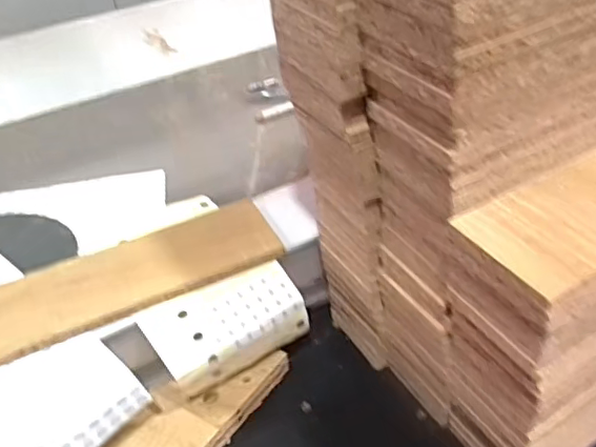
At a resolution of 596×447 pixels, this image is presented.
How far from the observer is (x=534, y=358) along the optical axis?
350 millimetres

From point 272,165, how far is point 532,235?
39.5 centimetres

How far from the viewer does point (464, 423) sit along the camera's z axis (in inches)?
18.88

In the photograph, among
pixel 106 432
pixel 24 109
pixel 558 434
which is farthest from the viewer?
pixel 24 109

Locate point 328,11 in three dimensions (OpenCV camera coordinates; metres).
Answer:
(0.023, -0.130, 0.380)

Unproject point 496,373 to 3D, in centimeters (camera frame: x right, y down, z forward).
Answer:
(14.8, 11.2, 40.7)

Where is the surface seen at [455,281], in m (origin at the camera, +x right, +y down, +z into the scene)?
(0.114, 0.042, 0.403)

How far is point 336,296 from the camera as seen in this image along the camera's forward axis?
1.986 ft

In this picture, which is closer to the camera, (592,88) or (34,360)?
(592,88)

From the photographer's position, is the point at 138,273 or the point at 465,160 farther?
the point at 138,273

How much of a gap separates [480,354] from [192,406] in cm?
27.8

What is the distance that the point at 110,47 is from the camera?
3.210ft

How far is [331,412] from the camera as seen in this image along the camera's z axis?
21.78 inches

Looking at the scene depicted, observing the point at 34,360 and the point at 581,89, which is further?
the point at 34,360

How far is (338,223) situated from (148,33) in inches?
24.12

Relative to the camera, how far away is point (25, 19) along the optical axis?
6.140 feet

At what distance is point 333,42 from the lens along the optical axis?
39.1 cm

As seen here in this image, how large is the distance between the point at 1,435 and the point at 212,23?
70.8 cm

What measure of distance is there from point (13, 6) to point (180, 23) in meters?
1.049

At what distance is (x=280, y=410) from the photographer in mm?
563

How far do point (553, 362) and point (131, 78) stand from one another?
0.739 metres

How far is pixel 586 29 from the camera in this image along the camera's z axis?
354 millimetres

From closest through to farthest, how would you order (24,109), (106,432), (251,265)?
(106,432) < (251,265) < (24,109)
